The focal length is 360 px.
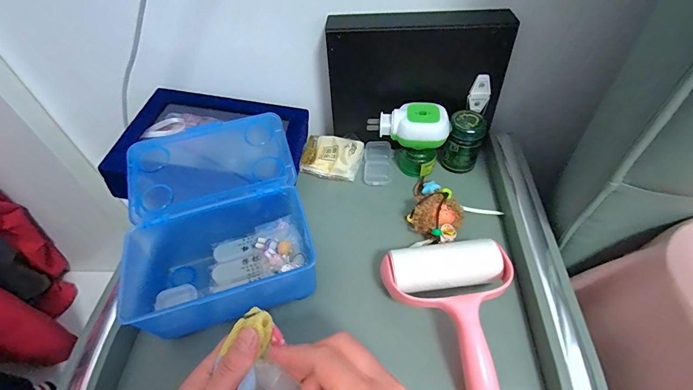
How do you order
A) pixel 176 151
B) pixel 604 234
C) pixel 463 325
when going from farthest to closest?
pixel 176 151 > pixel 604 234 > pixel 463 325

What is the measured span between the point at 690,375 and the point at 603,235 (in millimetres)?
125

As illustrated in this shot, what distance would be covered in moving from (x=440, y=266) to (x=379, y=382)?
14.6cm

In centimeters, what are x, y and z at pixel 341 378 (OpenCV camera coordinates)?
(-0.3, 11.0, 21.5)

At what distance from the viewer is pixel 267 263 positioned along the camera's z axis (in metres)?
0.34

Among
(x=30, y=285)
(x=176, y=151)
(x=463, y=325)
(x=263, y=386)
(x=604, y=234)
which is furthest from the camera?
(x=30, y=285)

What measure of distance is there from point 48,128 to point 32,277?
0.30m

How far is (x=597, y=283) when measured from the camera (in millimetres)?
343

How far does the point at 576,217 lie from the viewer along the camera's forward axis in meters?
0.33

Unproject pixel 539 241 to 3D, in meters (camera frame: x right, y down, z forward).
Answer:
(0.196, 0.047, 0.362)

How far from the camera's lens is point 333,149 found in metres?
0.47

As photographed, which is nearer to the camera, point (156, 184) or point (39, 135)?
point (156, 184)

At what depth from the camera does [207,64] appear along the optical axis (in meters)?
0.46

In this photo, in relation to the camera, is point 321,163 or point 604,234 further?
point 321,163

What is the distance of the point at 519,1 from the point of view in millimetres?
392

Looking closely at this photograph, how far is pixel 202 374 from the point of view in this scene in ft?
0.82

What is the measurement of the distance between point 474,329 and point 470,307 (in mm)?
17

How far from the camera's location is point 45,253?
28.05 inches

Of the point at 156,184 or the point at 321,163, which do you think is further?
the point at 321,163

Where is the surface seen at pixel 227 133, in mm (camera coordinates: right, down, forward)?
(-134, -69, 404)

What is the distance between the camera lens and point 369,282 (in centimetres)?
36.6

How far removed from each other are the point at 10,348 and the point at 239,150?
0.58 meters

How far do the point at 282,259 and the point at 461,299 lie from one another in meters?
0.16
